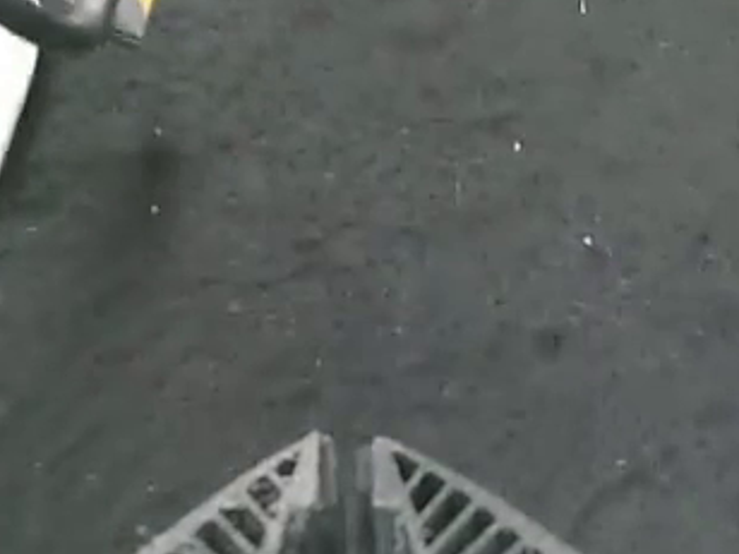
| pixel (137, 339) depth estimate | 21 centimetres |
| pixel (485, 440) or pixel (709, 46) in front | pixel (485, 440) |
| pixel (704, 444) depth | 20 centimetres |
